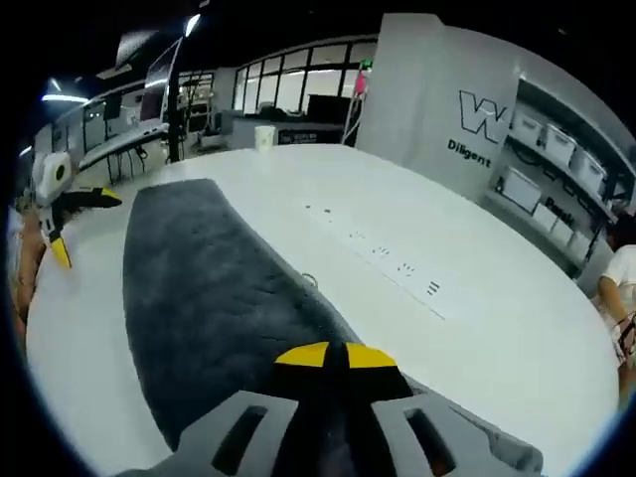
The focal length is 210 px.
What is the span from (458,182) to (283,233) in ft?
7.732

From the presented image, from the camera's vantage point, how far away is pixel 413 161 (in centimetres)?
218.2

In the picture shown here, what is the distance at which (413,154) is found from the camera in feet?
7.038

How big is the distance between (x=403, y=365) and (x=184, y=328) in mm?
193

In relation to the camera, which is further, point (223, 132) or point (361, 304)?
point (223, 132)

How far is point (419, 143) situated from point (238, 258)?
2474mm

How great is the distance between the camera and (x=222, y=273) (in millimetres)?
198

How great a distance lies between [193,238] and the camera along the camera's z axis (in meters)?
0.230

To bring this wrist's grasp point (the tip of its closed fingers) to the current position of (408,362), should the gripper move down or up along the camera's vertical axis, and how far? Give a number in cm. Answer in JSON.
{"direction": "down", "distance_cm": 4.7}

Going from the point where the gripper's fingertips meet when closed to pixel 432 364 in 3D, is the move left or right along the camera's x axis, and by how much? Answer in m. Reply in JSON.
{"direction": "right", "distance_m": 0.085}

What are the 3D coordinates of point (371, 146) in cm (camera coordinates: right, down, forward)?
(52.8, -125.8, 238.0)

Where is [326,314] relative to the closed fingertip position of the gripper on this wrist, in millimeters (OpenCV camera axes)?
(-13, 6, 57)

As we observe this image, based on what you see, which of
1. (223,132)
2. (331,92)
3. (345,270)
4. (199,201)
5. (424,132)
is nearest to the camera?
(345,270)

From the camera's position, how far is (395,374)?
7.4 centimetres

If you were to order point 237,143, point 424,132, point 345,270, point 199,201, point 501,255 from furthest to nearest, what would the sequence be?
point 237,143
point 424,132
point 501,255
point 199,201
point 345,270

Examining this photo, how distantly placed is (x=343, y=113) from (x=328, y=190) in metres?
2.989

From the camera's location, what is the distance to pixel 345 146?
919mm

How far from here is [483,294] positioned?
242 mm

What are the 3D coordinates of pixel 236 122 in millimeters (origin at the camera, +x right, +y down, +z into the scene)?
(-1258, -1689, 2284)

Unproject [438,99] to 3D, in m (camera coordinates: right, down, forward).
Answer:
(1.223, -1.643, 1.675)

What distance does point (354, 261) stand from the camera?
10.09 inches

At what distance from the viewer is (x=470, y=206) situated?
0.579 m

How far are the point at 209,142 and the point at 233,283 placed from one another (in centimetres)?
486.3

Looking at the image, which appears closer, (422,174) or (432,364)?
(432,364)

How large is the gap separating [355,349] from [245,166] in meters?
0.522

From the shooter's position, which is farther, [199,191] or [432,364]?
[199,191]

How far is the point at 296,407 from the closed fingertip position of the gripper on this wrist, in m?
0.075
